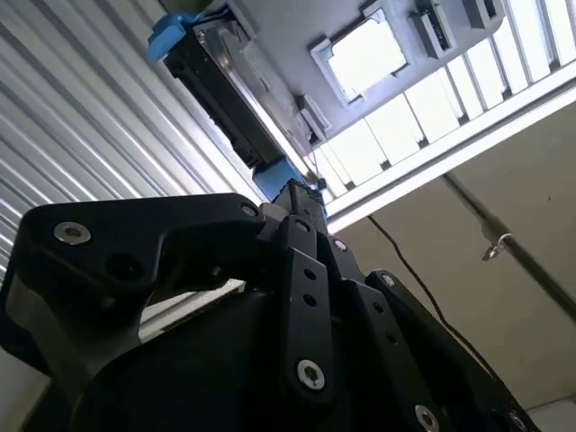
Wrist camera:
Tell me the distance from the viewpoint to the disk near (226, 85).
15.7cm

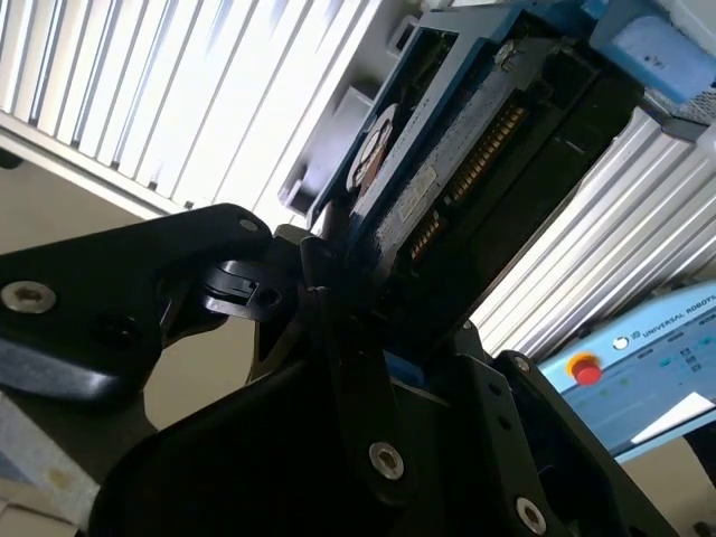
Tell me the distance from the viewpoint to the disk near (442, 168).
10.3cm

